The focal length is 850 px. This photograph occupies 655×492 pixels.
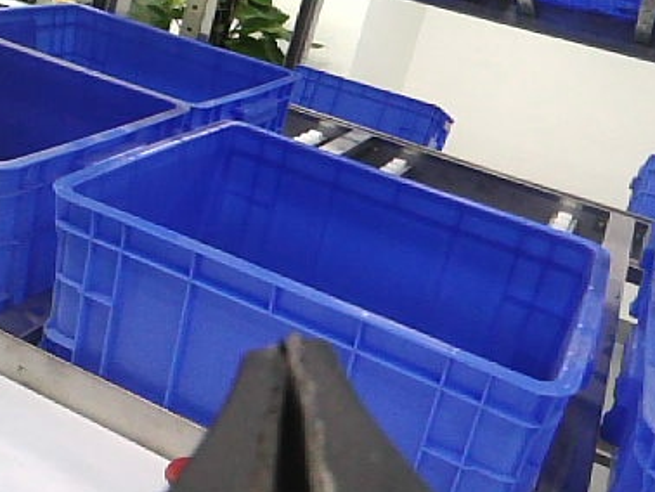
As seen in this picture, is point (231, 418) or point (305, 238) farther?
point (305, 238)

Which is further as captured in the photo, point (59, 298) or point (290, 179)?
point (290, 179)

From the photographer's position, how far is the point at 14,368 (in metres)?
0.730

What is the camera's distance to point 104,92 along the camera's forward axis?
97.5cm

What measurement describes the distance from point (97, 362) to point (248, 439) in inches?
25.65

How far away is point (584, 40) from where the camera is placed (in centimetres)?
230.3

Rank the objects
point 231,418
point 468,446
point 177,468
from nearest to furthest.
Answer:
point 231,418 < point 177,468 < point 468,446

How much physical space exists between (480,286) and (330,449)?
2.647 feet

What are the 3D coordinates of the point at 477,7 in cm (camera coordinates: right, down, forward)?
(42.0, -66.8, 238.5)

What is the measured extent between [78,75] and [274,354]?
3.093 ft

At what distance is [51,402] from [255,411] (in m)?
0.670

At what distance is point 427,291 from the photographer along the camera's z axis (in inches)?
35.42

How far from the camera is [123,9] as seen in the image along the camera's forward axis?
1539 mm

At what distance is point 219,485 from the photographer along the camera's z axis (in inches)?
3.19

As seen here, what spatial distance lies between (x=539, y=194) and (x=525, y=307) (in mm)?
710

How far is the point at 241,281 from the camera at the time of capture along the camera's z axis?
24.84 inches

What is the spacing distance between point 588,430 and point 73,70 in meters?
0.675

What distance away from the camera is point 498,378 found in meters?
0.574

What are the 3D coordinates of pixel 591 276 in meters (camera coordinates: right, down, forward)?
(0.227, 0.025, 0.760)

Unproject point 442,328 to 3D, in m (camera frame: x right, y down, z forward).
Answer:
(0.118, 0.084, 0.902)

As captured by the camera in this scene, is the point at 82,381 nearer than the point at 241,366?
No

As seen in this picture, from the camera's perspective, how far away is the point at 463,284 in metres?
0.885

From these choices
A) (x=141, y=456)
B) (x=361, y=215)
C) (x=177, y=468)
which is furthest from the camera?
(x=361, y=215)
